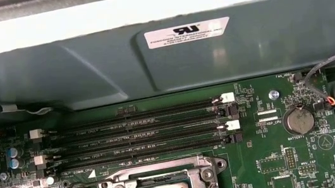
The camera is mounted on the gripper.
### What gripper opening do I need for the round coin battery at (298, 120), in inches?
0.9 inches

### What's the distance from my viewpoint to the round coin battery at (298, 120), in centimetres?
19.0 centimetres

